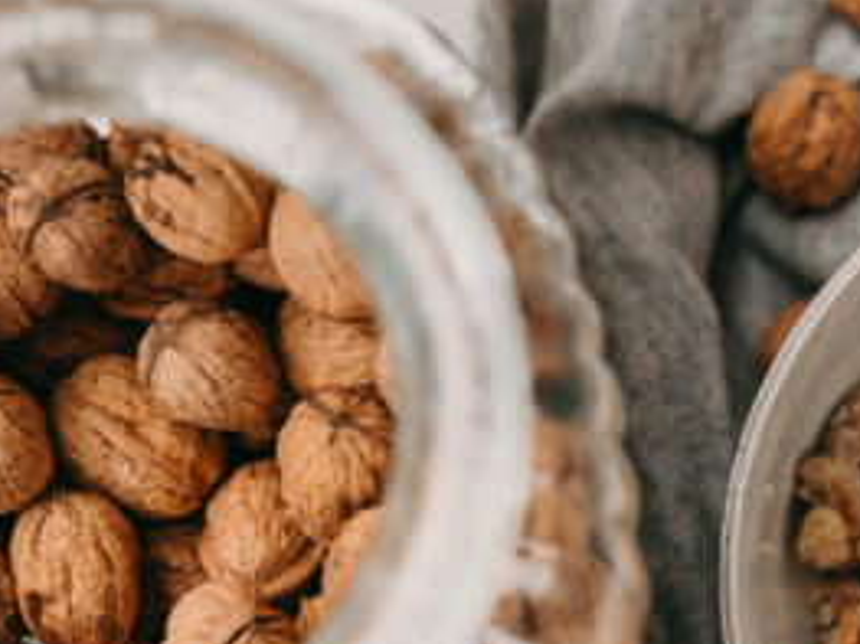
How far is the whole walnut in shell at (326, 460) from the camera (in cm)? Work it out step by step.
Edges: (326, 394), (326, 545)
True size ≈ 4.2 cm
Apparent size = 545 - 394 = 151 px
Focal length ≈ 1590 px
Depth = focal length × true size / apparent size = 1590 × 4.2 / 151 = 44.2 cm
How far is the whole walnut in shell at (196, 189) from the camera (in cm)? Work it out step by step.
Edges: (123, 195), (271, 195)
True size ≈ 4.0 cm
Apparent size = 271 - 123 = 148 px
Depth = focal length × true size / apparent size = 1590 × 4.0 / 148 = 43.0 cm
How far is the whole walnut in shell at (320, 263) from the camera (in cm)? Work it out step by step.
Edges: (280, 188), (351, 322)
True size ≈ 4.1 cm
Apparent size = √((351 - 280)² + (322 - 188)²) = 152 px
Depth = focal length × true size / apparent size = 1590 × 4.1 / 152 = 42.9 cm
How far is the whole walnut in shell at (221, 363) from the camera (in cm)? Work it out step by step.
Edges: (138, 371), (282, 372)
True size ≈ 4.1 cm
Apparent size = √((282 - 138)² + (372 - 371)²) = 144 px
Depth = focal length × true size / apparent size = 1590 × 4.1 / 144 = 45.3 cm
